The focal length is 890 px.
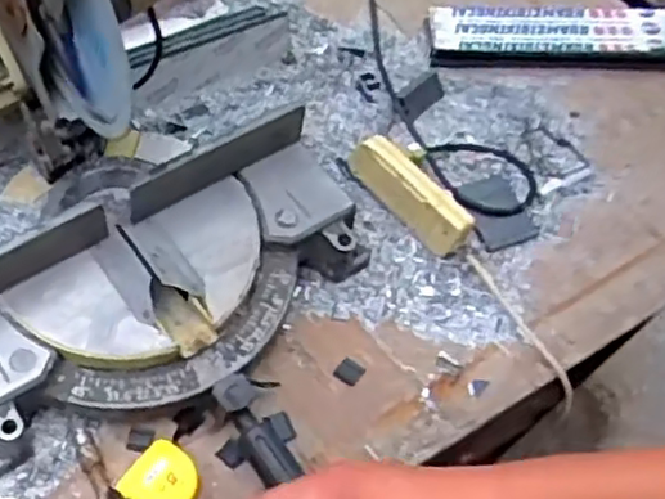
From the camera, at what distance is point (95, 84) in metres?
0.789

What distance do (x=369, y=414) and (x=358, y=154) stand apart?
322mm

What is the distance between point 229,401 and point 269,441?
5.5cm

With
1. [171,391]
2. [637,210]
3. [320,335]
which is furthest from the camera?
[637,210]

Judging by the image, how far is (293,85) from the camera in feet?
3.832

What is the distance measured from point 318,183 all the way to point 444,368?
0.245 meters

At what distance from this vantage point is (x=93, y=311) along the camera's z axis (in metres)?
0.854

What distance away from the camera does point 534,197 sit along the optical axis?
3.742ft

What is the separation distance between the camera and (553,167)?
1181 mm

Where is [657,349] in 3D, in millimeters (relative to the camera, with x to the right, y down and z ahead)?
(644, 207, 1952)

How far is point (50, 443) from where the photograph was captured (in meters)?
0.839

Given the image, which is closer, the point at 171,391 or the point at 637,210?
the point at 171,391

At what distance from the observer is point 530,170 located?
1.167 meters

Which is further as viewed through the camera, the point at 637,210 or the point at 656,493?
the point at 637,210

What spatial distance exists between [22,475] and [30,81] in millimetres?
394

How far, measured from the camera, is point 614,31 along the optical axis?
4.249 ft

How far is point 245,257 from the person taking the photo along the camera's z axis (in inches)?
36.53

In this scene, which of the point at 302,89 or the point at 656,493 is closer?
the point at 656,493

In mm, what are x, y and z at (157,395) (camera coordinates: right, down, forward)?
(-171, 143, 846)

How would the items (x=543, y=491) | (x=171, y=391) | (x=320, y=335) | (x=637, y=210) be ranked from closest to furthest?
(x=543, y=491) → (x=171, y=391) → (x=320, y=335) → (x=637, y=210)

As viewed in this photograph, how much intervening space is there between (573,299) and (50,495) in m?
0.624

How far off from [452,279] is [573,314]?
13.9cm

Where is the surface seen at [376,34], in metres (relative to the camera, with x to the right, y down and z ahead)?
(0.052, -0.292, 1.257)
